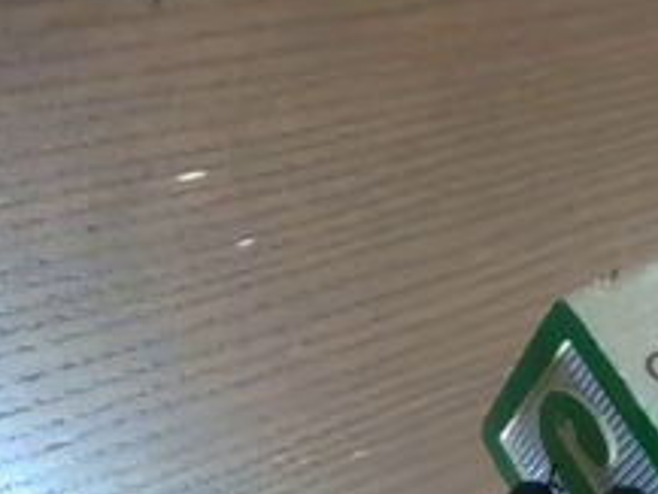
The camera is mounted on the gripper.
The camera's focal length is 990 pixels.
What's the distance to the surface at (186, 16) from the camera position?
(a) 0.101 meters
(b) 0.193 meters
b
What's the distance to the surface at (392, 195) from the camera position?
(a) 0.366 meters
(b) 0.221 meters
b
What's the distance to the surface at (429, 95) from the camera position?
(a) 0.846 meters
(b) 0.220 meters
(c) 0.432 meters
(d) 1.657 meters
b
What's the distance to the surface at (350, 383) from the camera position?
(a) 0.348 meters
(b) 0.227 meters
b
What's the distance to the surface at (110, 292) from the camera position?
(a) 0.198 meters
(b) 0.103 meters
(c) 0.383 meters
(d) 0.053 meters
a
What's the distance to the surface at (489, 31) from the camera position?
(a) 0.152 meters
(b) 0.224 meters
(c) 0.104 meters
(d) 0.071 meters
b
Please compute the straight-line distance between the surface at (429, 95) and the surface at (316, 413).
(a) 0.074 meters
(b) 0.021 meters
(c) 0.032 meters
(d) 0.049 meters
a
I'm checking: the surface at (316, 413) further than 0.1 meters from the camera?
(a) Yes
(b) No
a
